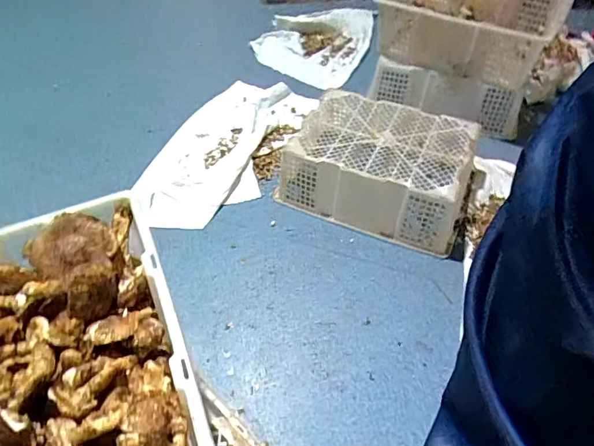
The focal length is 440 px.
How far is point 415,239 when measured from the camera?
107.1 cm

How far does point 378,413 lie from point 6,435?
1.946 ft

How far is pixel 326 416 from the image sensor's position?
2.714ft

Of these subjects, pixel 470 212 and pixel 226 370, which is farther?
pixel 470 212

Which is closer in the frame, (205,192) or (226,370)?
(226,370)

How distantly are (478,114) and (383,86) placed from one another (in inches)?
11.75

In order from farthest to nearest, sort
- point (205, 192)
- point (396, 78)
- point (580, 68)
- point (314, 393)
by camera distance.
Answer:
1. point (580, 68)
2. point (396, 78)
3. point (205, 192)
4. point (314, 393)

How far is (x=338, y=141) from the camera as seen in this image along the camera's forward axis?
3.650 feet

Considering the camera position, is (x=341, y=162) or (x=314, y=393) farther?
(x=341, y=162)

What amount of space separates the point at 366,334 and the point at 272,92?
0.927 meters

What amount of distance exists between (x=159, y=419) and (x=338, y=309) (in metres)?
0.550

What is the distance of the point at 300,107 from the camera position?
1483mm

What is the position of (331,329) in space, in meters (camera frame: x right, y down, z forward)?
(0.074, 0.228, 0.948)

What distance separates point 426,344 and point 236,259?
1.544 ft

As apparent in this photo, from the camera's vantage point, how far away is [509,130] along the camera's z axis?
1.351 meters

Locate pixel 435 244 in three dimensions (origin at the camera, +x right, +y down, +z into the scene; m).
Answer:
(0.336, 0.051, 1.071)

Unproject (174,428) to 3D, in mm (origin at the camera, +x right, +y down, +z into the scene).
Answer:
(-138, 232, 499)

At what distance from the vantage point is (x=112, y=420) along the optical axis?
480 mm

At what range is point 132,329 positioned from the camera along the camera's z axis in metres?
0.567

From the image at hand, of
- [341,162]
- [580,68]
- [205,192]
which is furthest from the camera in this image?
[580,68]

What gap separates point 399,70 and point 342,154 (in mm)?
484

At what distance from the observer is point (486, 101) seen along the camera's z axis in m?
1.300

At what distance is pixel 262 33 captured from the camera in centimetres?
178.6
